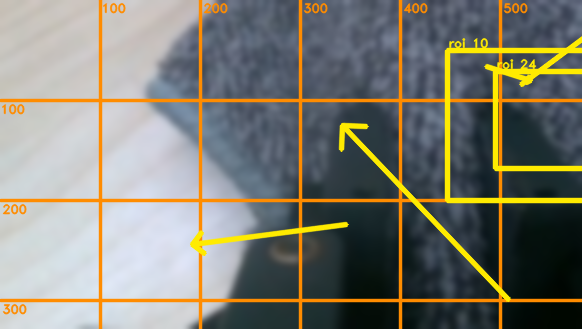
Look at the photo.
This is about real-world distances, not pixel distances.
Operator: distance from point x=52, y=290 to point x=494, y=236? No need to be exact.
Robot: about 0.11 metres
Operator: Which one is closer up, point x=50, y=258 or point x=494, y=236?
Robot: point x=494, y=236
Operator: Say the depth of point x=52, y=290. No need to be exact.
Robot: about 0.15 metres
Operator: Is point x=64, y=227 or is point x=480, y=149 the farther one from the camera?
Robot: point x=64, y=227
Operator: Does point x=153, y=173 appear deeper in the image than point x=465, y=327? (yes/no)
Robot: yes
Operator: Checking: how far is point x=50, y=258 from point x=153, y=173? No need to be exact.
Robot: about 0.03 metres
